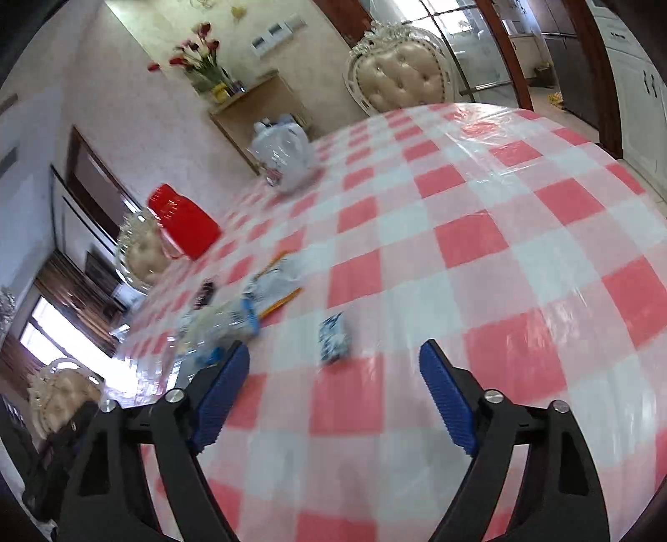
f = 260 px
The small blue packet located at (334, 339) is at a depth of 7.2 inches.
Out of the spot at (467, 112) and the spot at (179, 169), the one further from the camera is the spot at (179, 169).
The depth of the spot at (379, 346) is 7.0 inches.
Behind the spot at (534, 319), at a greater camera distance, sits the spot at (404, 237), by 4.6 inches.
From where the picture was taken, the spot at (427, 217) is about 9.5 inches away.
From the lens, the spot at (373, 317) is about 7.8 inches away.
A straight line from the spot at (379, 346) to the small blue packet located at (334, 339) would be 1.3 inches long.
